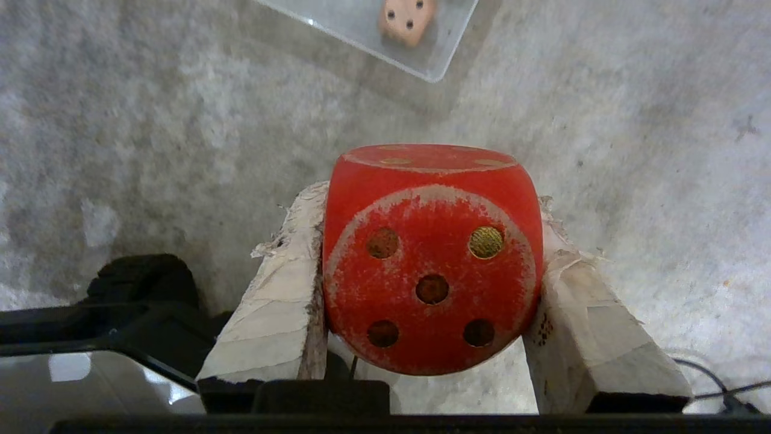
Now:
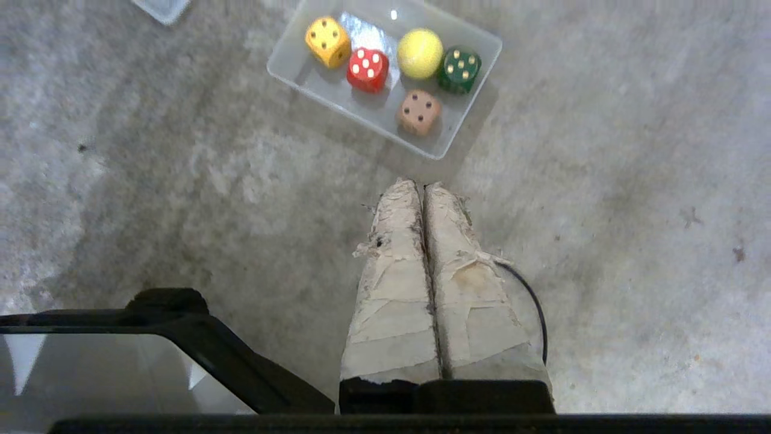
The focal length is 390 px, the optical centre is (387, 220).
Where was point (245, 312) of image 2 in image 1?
[229, 270]
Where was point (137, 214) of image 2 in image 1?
[82, 171]
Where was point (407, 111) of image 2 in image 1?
[392, 15]
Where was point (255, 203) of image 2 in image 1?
[219, 147]
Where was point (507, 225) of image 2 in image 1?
[521, 152]
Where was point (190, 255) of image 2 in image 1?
[156, 212]
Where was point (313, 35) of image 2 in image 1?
out of view
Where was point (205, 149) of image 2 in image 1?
[144, 83]
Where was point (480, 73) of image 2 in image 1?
out of view
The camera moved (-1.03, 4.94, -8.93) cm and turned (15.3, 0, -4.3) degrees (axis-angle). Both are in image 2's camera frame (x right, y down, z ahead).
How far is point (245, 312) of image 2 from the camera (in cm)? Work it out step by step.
Match in image 1: (229, 270)
Lens distortion: small
Corrected for the turn = (229, 270) rotated by (-15.3, 0, 4.3) degrees = (210, 369)
Parallax in y = 369 - 312 = 57 px
Pixels from centre = 369 - 220 = 149 px
Depth = (focal length × move down - pixels from centre × move ahead) / parallax = (390 × 4.94 - 149 × (-8.93)) / 57 = (1926.6 - (-1330.57)) / 57 = 3257.17 / 57 = 57.1 cm
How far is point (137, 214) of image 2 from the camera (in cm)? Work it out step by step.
Match in image 1: (82, 171)
Lens distortion: small
Corrected for the turn = (82, 171) rotated by (-15.3, 0, 4.3) degrees = (84, 253)
Parallax in x = 84 - 137 = -53 px
Pixels from centre = 84 - 387 = -303 px
Depth = (focal length × move right - pixels from centre × move ahead) / parallax = (390 × (-1.03) - (-303) × (-8.93)) / (-53) = (-401.7 - 2705.79) / (-53) = -3107.49 / (-53) = 58.6 cm
